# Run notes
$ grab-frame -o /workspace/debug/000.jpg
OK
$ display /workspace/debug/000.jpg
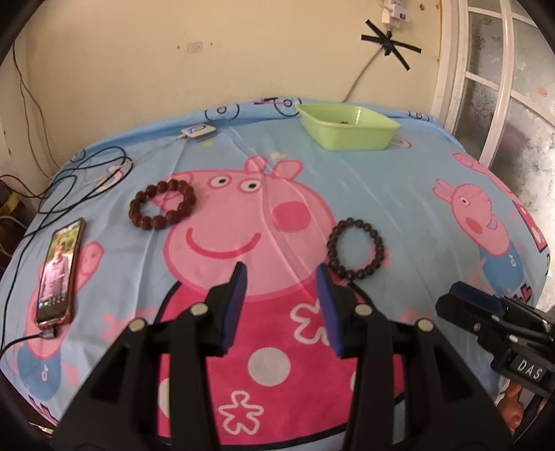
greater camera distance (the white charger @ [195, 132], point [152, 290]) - The white charger @ [195, 132]
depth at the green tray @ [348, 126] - 30 cm
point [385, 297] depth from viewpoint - 15 cm
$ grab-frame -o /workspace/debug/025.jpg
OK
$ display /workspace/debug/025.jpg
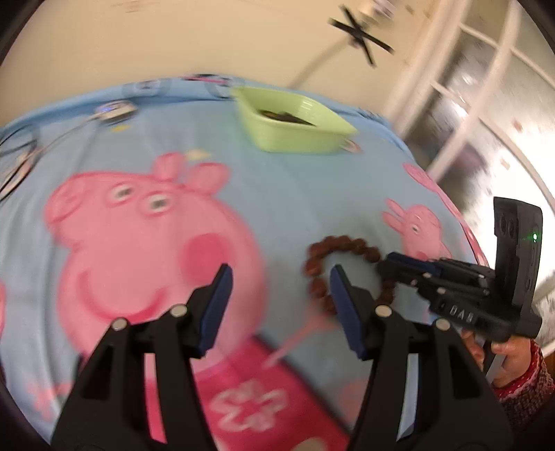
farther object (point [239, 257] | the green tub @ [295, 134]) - The green tub @ [295, 134]
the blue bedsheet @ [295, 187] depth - 25 cm
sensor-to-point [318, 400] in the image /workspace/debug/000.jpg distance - 10 cm
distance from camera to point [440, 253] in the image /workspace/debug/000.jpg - 18 cm
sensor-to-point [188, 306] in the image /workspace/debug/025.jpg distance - 8 cm
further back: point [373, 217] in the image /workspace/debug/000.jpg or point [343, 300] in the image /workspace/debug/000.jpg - Point [373, 217] in the image /workspace/debug/000.jpg
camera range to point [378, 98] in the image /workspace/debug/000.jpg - 51 cm
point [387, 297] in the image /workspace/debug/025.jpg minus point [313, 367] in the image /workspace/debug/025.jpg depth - 5 cm
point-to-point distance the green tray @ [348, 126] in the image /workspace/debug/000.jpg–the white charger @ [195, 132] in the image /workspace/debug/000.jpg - 31 cm
